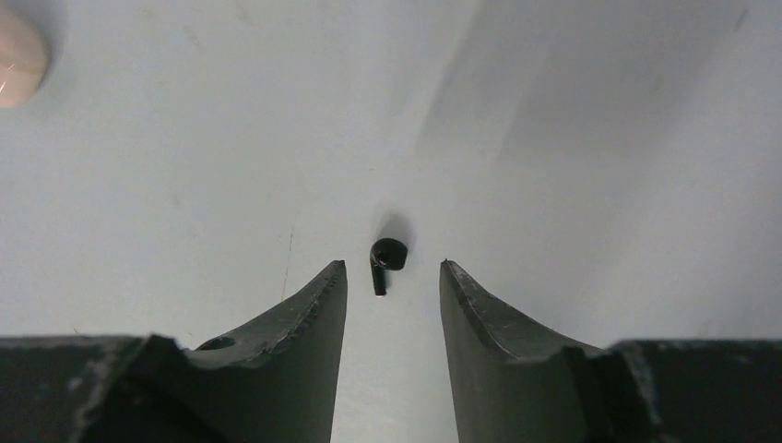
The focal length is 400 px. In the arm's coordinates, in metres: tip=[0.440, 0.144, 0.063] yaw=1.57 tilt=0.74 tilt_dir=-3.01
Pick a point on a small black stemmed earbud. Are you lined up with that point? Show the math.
Small black stemmed earbud: pixel (389, 249)
Where the gripper would land if it went straight down: (403, 245)
Error right in the picture ≈ -0.007 m
Error up in the picture ≈ -0.002 m
Picture right, in the arm's axes = (cos(yaw), sin(yaw)) = (cos(1.57), sin(1.57)) = (0.001, 1.000)
Picture up, in the arm's axes = (-sin(yaw), cos(yaw)) = (-1.000, 0.001)
Move = error right × picture right + error up × picture up = -0.007 × (0.001, 1.000) + (-0.002) × (-1.000, 0.001) = (0.002, -0.007) m
New position = tip + move = (0.440, 0.144) + (0.002, -0.007) = (0.442, 0.137) m
Distance to move = √(0.002² + (-0.007)²) = 0.007 m
Lined up (within 0.02 m)? 0.007 < 0.02, so yes
